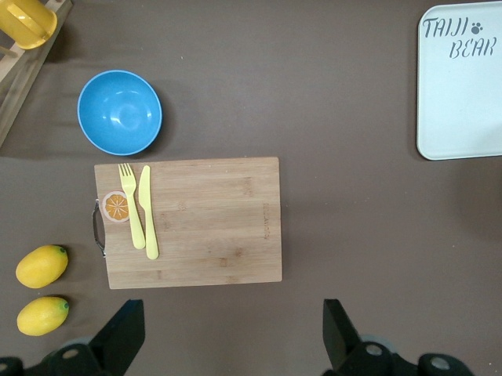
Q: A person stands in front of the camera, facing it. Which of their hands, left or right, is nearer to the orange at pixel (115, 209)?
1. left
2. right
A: 2
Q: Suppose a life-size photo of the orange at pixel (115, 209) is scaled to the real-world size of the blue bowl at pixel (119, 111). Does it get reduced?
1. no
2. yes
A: 1
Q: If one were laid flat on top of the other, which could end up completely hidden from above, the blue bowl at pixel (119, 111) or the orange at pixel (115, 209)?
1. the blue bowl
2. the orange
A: 2
